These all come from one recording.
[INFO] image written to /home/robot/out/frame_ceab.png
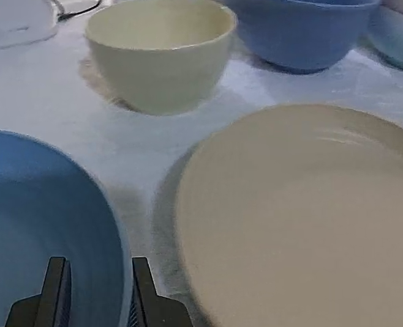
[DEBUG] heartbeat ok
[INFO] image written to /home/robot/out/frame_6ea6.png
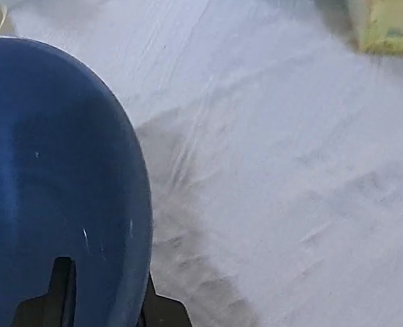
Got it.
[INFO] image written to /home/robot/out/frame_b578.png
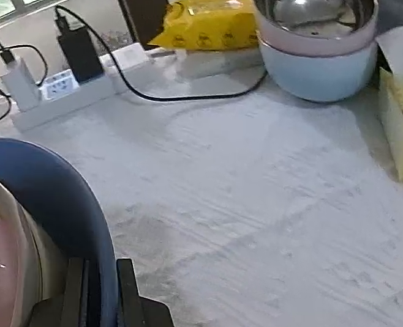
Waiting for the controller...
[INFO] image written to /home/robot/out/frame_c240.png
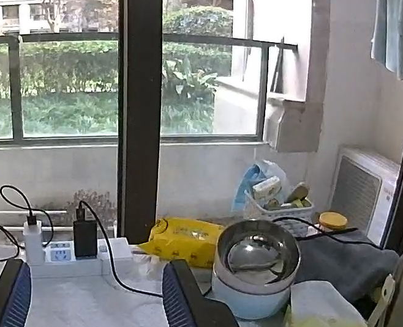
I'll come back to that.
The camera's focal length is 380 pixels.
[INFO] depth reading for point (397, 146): 92.7 inches.
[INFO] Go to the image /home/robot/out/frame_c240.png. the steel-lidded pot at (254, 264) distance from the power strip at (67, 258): 11.5 inches.
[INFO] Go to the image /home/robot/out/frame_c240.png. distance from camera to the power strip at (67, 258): 22.1 inches.
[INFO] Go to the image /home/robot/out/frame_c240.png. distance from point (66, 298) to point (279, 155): 80.4 inches.
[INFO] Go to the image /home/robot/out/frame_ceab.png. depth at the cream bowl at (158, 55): 9.2 inches.
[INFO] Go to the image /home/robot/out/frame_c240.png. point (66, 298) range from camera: 19.8 inches.
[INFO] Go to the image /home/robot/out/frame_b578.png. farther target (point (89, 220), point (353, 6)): Point (353, 6).
